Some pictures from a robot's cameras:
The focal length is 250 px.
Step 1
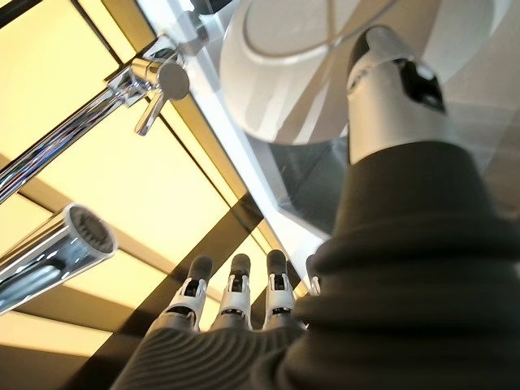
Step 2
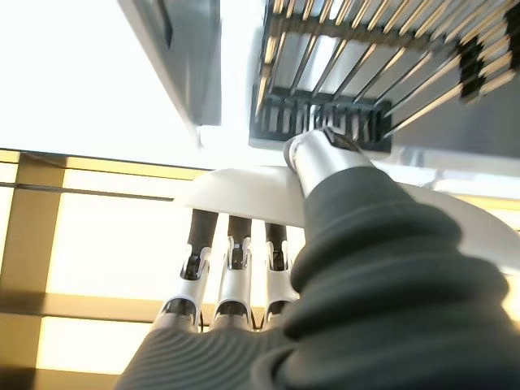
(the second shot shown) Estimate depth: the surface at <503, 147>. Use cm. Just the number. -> 36.1
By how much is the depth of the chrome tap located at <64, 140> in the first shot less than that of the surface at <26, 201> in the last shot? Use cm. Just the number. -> 9.2
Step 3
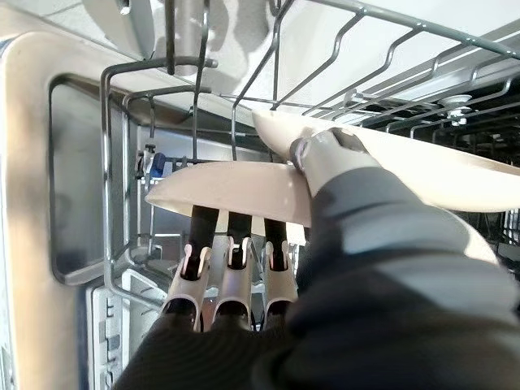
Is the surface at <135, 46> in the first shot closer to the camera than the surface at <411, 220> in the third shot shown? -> No
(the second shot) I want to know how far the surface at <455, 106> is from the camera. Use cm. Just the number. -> 35.5
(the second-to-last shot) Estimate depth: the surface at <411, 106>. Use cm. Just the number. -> 32.4
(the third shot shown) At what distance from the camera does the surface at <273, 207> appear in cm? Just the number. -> 9.8
